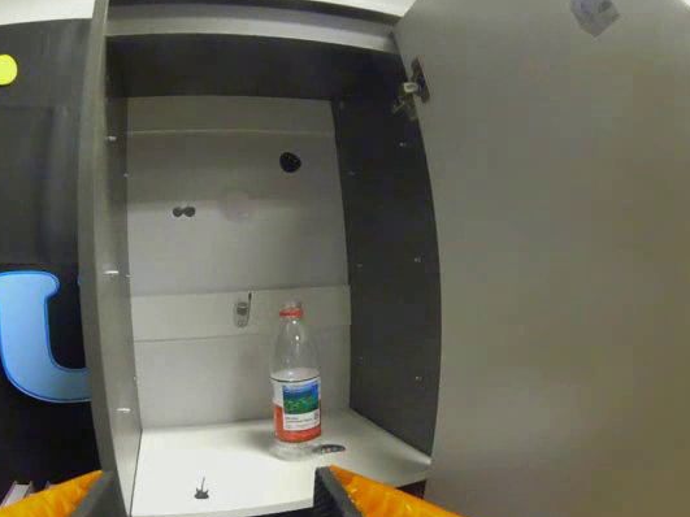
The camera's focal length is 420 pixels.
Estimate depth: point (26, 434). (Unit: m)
0.535 meters
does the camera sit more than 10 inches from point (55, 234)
yes
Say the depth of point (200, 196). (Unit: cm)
57.4 centimeters
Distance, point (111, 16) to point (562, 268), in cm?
48.3 centimeters
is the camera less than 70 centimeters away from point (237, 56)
yes
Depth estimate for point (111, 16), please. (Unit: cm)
31.0 centimeters
